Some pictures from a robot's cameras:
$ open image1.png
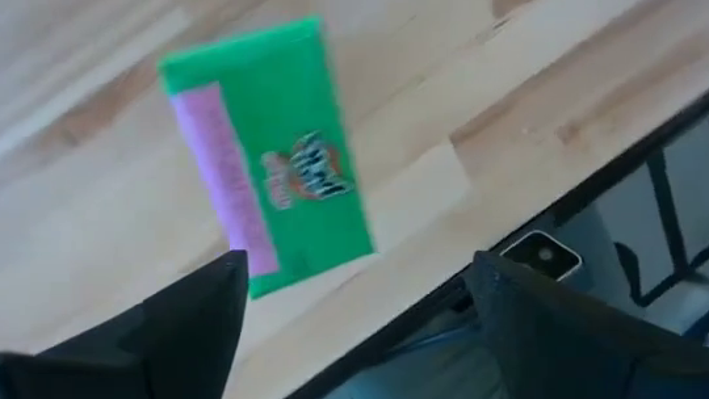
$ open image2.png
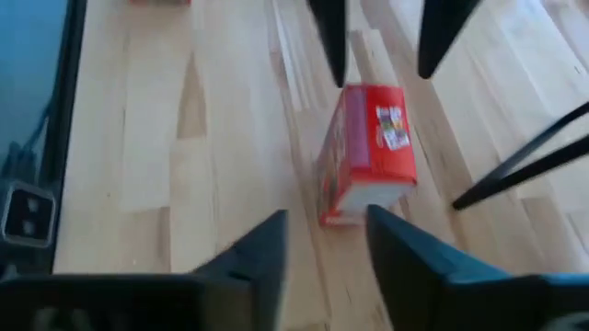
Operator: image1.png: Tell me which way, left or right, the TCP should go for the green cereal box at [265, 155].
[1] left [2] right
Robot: 1
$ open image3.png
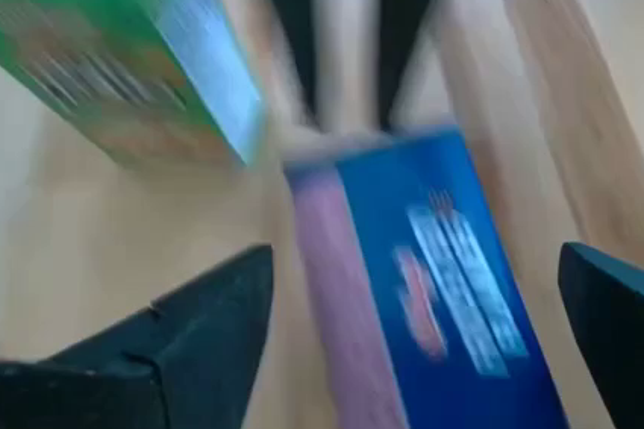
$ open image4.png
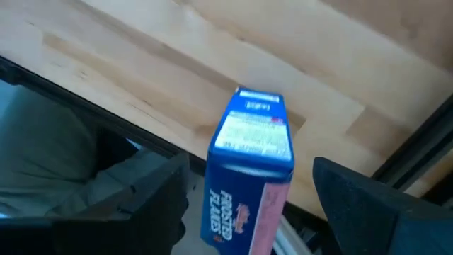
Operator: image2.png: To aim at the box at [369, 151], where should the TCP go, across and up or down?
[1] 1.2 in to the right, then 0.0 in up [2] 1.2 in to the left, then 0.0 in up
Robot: 1
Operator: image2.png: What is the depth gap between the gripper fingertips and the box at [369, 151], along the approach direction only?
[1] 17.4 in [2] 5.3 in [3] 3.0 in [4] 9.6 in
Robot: 3
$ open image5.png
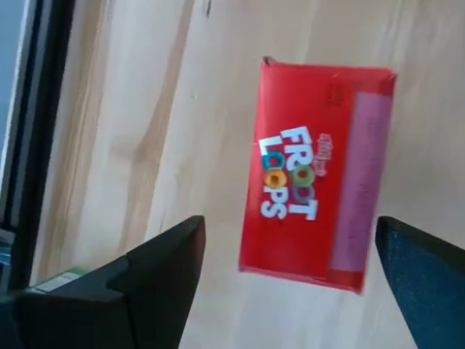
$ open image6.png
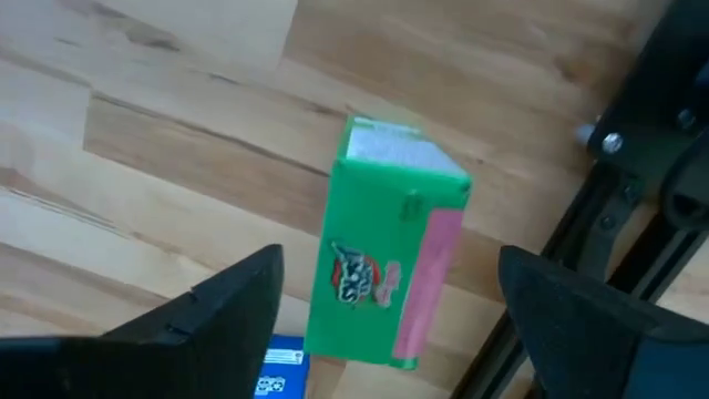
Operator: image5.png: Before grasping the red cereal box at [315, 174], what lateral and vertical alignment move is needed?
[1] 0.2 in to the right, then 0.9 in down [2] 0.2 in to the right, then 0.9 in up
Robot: 2
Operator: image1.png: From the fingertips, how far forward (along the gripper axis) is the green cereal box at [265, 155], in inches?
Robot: 0.4 in.
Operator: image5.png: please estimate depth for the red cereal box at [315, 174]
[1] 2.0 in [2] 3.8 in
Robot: 2
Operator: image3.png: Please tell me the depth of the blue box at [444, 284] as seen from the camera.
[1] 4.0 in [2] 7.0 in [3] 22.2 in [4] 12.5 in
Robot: 1
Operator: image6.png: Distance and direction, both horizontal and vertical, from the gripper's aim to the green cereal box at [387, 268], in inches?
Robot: 0.1 in to the left, then 0.2 in down.
